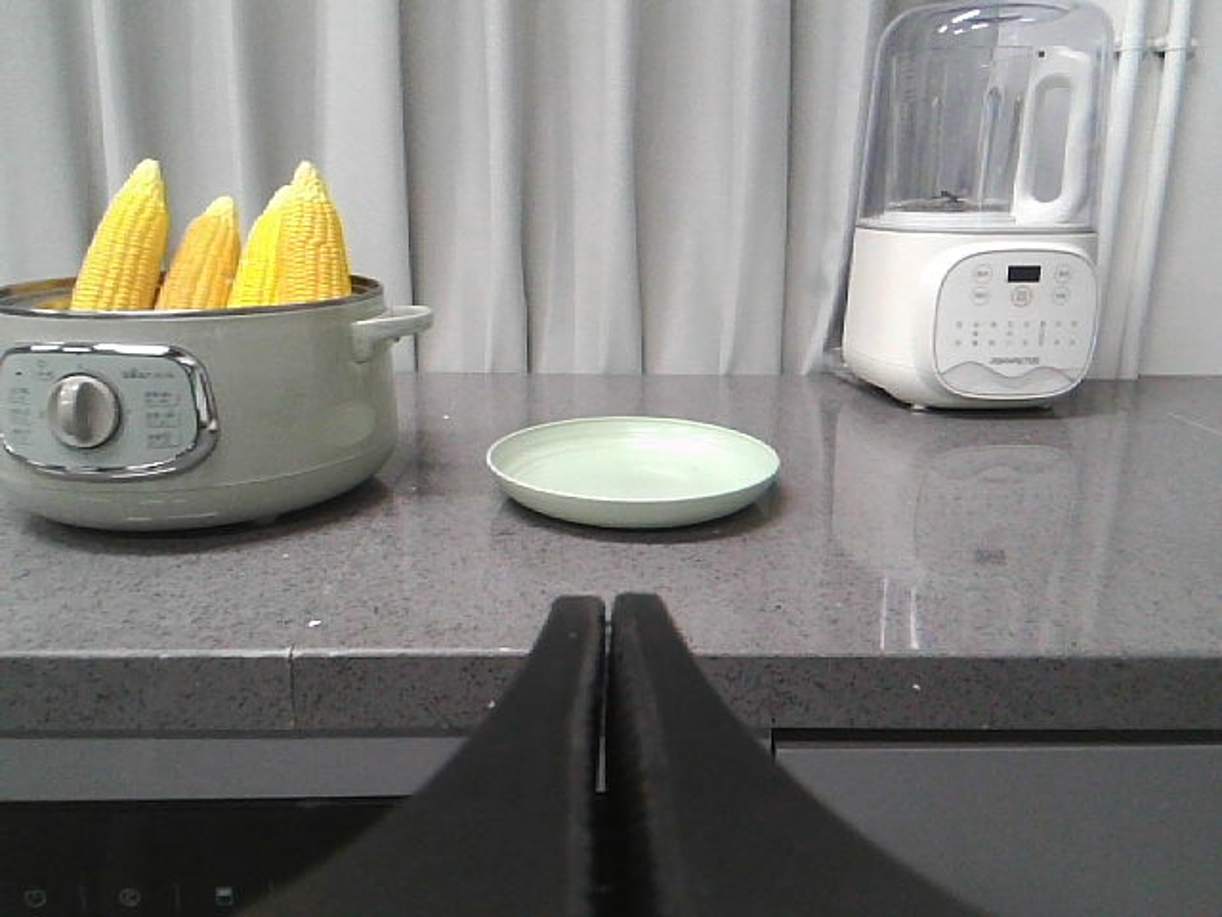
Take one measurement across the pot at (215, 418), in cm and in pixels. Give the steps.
Physical size: about 12.1 cm
Edge pixels: (215, 313), (216, 525)
Size in pixels = sqrt((216 - 215)^2 + (525 - 313)^2) = 212 px
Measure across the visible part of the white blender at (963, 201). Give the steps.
Physical size: about 22.2 cm
Edge pixels: (862, 196), (1096, 209)
Size in pixels = sqrt((1096 - 862)^2 + (209 - 196)^2) = 234 px
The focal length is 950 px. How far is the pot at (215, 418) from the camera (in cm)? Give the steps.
Distance = focal length * physical size / size in pixels = 950 * 12.1 / 212 = 54.2 cm
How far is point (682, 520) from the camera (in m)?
0.558
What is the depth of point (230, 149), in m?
0.976
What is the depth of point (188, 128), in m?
0.983
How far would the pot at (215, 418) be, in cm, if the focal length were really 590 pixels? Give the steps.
Distance = focal length * physical size / size in pixels = 590 * 12.1 / 212 = 33.7 cm
